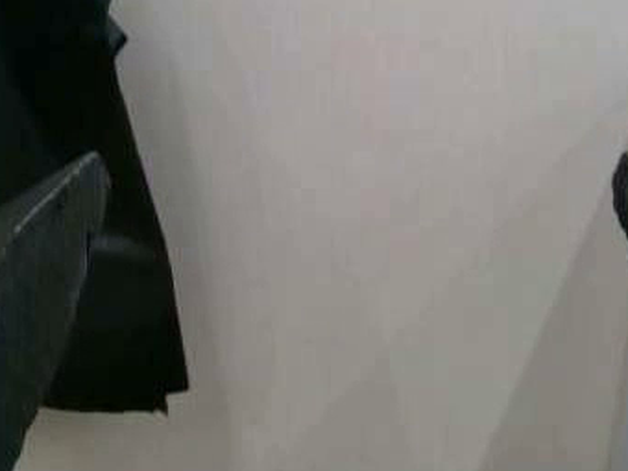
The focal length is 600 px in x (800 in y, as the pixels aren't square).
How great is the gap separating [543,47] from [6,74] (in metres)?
0.419

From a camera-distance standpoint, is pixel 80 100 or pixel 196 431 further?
pixel 196 431

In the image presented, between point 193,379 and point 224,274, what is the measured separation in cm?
8.9

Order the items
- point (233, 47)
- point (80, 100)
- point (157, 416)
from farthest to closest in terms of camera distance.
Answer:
point (157, 416) > point (233, 47) > point (80, 100)

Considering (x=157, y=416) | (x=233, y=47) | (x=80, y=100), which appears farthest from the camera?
(x=157, y=416)

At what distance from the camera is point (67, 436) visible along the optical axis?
0.582 meters

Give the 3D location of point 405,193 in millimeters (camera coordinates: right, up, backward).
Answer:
(80, 29, -533)

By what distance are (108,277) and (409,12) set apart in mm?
281

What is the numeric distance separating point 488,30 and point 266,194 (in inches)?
8.39

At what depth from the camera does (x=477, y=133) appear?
52.0 cm

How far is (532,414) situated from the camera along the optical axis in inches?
24.60

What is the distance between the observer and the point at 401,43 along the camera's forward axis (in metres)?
0.489

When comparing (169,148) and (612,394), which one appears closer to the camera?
(169,148)

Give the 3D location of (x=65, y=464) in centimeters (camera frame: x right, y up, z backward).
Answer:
(-24.3, -16.6, -59.2)

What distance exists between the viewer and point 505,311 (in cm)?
58.2

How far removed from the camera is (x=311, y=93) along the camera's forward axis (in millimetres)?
495

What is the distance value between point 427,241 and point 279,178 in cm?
14.2

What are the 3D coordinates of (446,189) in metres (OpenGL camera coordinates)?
(0.117, 0.031, -0.535)

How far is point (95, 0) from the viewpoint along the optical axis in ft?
1.141

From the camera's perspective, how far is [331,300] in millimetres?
560

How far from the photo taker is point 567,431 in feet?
2.088

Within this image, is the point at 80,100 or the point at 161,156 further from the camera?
the point at 161,156

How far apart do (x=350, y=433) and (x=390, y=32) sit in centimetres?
29.9
